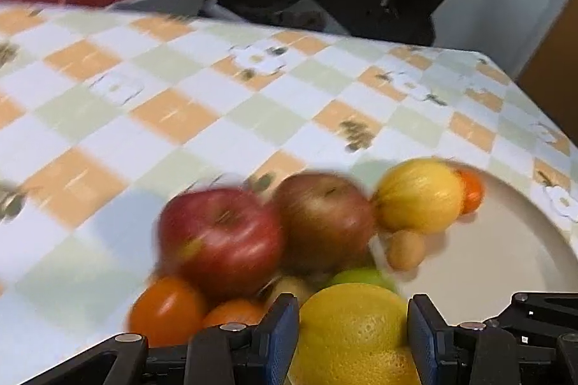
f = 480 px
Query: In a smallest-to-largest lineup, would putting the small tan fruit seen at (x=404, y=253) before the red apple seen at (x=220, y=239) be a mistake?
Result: No.
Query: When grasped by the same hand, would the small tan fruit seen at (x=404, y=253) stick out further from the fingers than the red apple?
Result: No.
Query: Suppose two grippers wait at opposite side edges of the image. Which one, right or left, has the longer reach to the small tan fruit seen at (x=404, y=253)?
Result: Left.
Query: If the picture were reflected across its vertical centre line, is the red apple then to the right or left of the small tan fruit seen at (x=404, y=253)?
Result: Right.
